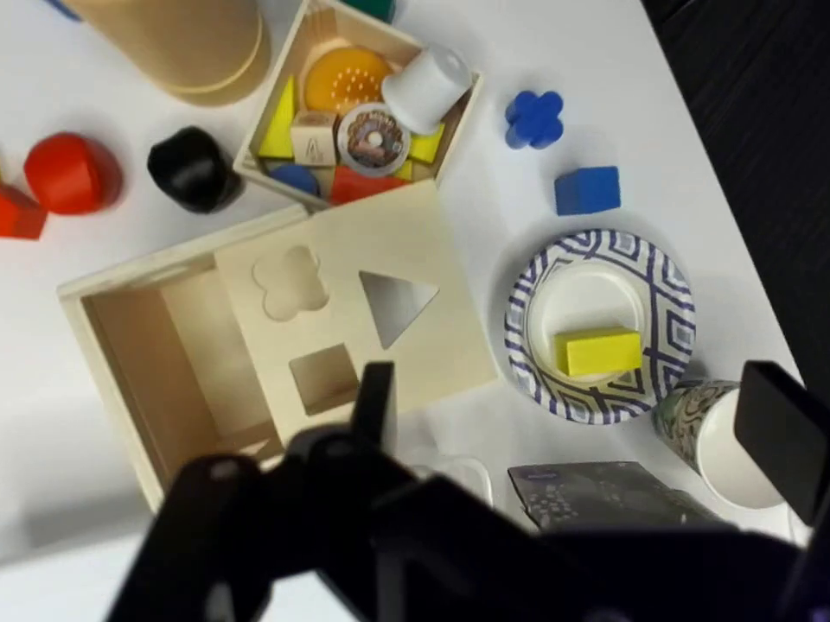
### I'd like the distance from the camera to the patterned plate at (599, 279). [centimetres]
The patterned plate at (599, 279) lies at roughly 50.8 centimetres from the camera.

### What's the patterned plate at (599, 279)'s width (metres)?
The patterned plate at (599, 279) is approximately 0.153 metres in width.

